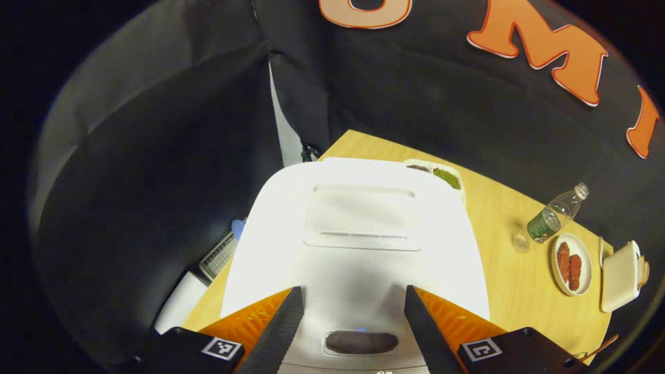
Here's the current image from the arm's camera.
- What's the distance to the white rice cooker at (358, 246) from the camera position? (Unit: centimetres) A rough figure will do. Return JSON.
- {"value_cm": 19}
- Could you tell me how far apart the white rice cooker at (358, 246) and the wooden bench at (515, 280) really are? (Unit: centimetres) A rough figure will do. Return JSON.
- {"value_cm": 25}
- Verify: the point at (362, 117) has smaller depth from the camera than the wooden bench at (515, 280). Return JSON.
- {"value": false}
